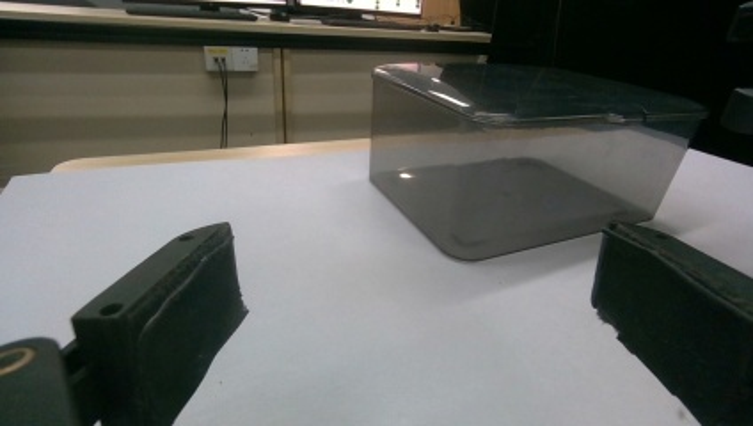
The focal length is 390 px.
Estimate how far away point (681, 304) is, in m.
0.066
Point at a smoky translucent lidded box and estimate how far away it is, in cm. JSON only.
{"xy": [523, 160], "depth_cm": 23.7}
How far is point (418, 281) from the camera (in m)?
0.244
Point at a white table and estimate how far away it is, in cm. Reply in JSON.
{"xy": [293, 220], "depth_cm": 29.8}
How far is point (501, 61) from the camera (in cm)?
137.9
